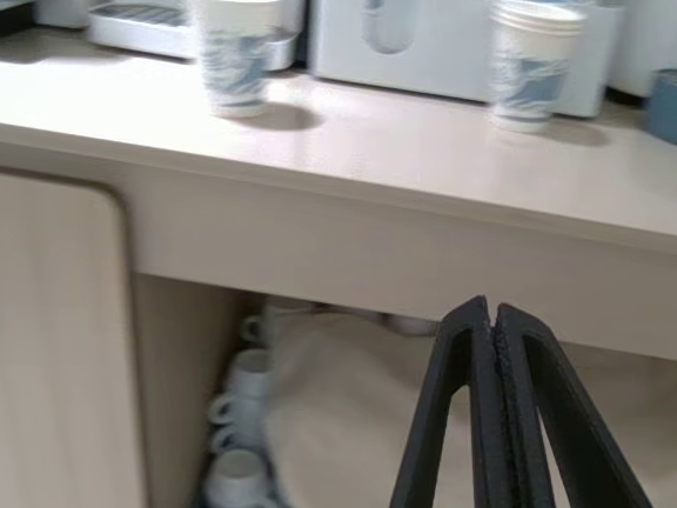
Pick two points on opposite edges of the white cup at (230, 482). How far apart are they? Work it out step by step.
Physical span ≈ 7.5 cm
Opposite edges: (205, 481), (272, 485)
Apparent span = √((272 − 205)² + (485 − 481)²) = 67 px
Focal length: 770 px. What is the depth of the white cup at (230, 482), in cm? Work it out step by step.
Distance from the camera = focal length × physical span ÷ apparent span = 770 × 7.5 ÷ 67 = 86.2 cm
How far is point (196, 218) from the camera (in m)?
0.564
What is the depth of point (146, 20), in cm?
72.3
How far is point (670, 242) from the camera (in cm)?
54.3
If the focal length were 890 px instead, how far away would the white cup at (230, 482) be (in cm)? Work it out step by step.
Distance from the camera = focal length × physical span ÷ apparent span = 890 × 7.5 ÷ 67 = 99.6 cm
